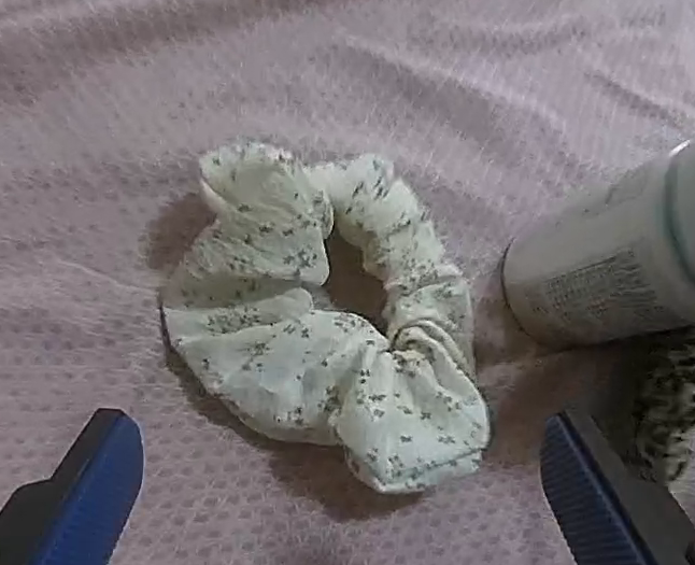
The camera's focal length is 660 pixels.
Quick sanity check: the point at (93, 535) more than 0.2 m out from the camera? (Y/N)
N
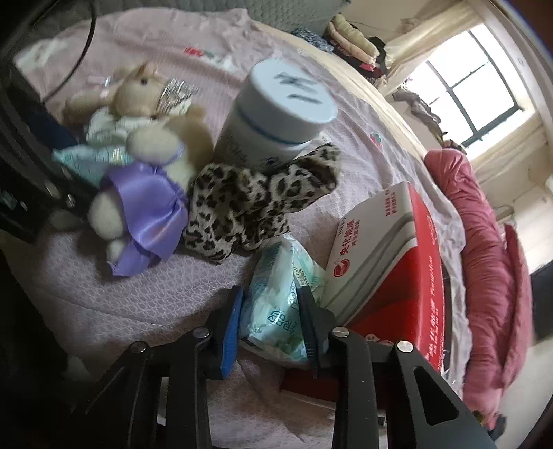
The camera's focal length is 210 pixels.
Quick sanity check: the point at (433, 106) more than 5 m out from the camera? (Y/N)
N
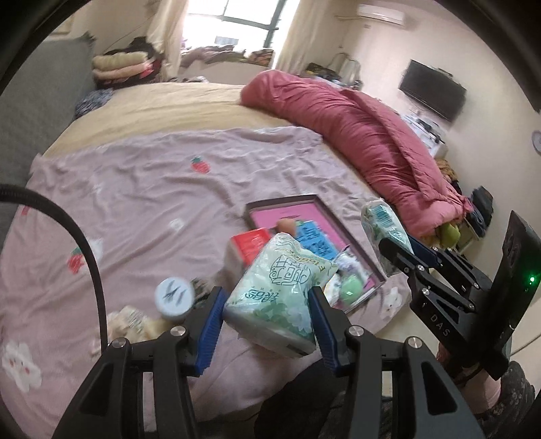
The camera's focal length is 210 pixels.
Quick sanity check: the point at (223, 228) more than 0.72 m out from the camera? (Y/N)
N
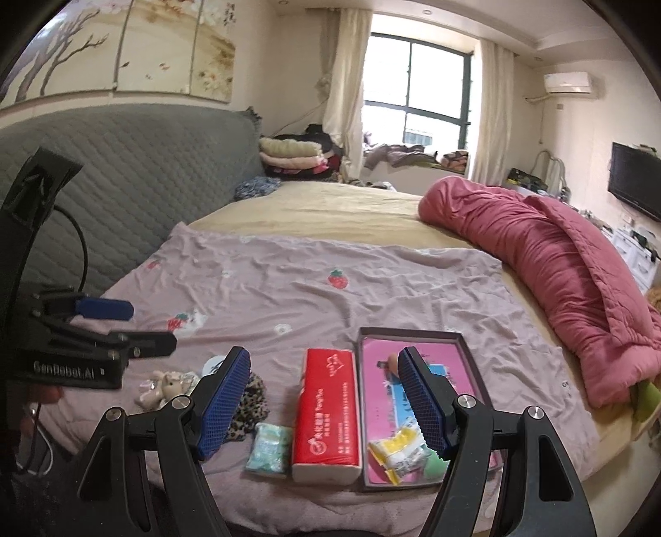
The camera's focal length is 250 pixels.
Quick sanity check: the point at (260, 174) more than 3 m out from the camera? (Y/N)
N
